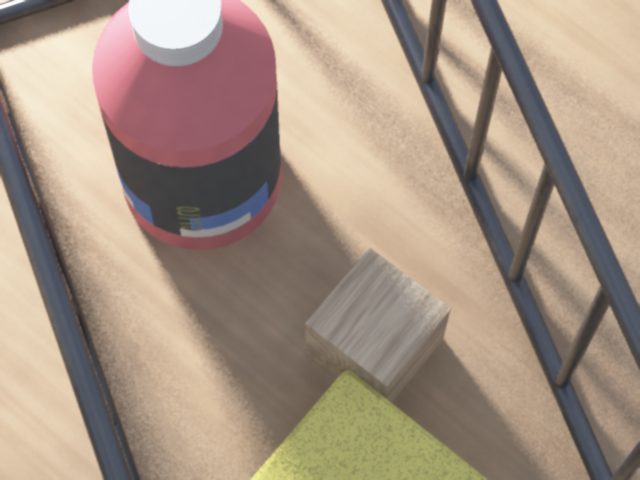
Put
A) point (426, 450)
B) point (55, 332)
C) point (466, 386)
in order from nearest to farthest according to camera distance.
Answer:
1. point (55, 332)
2. point (426, 450)
3. point (466, 386)

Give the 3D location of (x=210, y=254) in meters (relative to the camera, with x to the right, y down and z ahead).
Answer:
(-0.044, 0.006, 0.685)

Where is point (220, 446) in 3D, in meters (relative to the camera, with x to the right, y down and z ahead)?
(-0.038, 0.079, 0.658)

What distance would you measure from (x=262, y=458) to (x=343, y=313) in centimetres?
6.7

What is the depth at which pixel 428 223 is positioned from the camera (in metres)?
0.690

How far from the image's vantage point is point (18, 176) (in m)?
0.553

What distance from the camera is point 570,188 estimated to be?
0.552 metres

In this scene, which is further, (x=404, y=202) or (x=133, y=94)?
(x=404, y=202)

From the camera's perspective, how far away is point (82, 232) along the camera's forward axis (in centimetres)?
68.8

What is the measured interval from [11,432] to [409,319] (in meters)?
0.159

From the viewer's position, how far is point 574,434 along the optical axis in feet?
2.137

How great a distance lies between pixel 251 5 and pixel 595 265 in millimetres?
238

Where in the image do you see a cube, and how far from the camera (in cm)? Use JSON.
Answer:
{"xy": [377, 326], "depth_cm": 63.4}

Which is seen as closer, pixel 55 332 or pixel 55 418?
pixel 55 332

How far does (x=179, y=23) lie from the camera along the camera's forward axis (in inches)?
22.04

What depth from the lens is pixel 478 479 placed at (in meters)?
0.622

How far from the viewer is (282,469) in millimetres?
623

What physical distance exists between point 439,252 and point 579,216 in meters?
0.141
